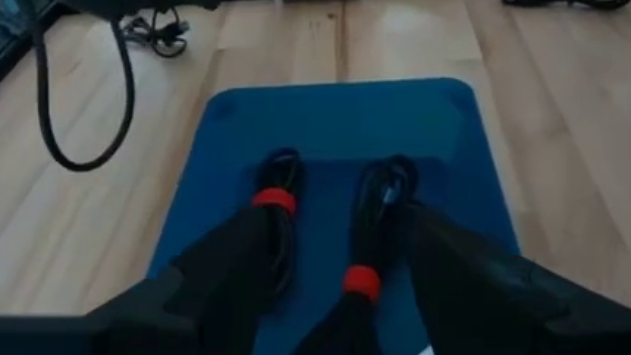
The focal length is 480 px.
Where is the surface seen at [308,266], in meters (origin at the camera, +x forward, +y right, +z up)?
(0.312, -0.005, -0.057)

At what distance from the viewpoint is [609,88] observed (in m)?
0.403

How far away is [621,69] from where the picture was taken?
418 millimetres

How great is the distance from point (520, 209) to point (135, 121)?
0.339 meters

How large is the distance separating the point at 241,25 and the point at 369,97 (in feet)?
0.908

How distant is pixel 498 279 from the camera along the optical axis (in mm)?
72

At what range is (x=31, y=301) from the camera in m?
0.316

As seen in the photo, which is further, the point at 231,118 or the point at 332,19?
the point at 332,19

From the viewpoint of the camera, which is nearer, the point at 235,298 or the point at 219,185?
the point at 235,298

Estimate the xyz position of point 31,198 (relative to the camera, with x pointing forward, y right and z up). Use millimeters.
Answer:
(385, -235, -18)

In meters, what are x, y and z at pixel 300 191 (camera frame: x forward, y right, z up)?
(0.351, -0.012, -0.010)

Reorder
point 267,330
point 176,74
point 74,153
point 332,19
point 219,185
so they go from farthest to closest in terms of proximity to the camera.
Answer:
point 332,19
point 176,74
point 74,153
point 219,185
point 267,330

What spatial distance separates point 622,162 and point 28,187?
46.8 cm

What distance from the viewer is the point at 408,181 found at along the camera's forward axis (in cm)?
32.2

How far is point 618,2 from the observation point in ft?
1.577

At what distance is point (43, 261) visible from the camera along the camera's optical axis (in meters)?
0.339

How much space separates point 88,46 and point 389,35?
1.174ft

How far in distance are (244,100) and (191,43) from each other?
0.231 meters

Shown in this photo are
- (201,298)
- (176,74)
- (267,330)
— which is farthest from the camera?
(176,74)

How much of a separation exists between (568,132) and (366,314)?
22.9cm

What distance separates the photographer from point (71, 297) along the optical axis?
316mm

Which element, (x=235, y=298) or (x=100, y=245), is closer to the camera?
(x=235, y=298)

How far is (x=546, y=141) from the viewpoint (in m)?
0.369
